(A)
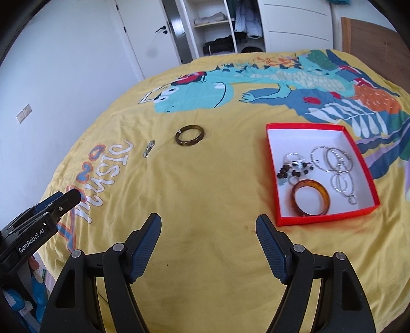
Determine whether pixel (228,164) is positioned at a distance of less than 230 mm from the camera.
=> No
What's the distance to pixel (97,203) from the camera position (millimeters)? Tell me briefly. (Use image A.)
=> That's 312 mm.
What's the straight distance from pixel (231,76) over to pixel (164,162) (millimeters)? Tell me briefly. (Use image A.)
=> Straight line: 539 mm.
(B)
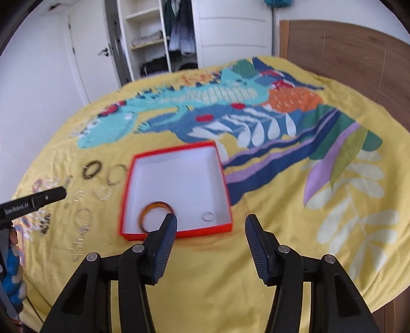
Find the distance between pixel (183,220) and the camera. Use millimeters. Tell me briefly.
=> Somewhere near 288 mm.
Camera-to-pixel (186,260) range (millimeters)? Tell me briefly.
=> Somewhere near 228 mm.
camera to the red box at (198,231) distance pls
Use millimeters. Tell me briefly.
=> The depth is 246 mm.
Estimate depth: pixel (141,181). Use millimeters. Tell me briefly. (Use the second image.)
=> Approximately 368 mm.
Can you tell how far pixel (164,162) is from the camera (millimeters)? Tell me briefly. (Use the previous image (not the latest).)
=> The camera is 357 mm from pixel (164,162).
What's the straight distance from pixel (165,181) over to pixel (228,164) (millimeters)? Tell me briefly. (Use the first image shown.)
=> About 135 mm, straight-line.
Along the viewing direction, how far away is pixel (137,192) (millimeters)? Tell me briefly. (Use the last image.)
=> Looks like 347 mm.
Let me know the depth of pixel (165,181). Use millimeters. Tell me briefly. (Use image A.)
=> Pixel (165,181) sits about 320 mm away.
